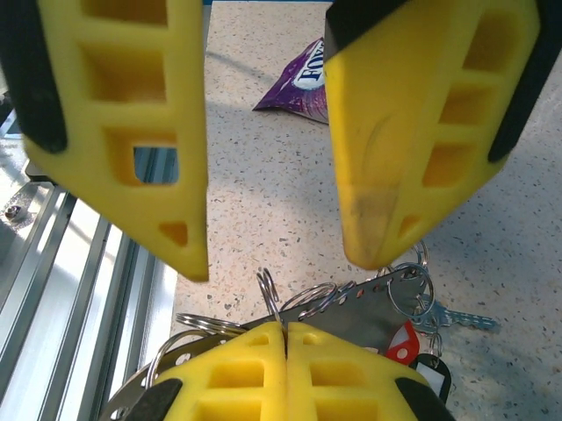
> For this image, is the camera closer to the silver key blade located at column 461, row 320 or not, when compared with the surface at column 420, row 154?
No.
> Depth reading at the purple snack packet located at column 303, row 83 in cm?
About 30.8 cm.
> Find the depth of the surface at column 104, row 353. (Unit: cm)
Roughly 18.7 cm.
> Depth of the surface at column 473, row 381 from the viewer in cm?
That's 18.1 cm.
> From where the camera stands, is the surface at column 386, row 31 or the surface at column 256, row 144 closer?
The surface at column 386, row 31, I think.
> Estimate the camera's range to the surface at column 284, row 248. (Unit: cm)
That's 22.9 cm.
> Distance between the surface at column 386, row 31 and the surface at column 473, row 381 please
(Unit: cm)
Approximately 18.7 cm.
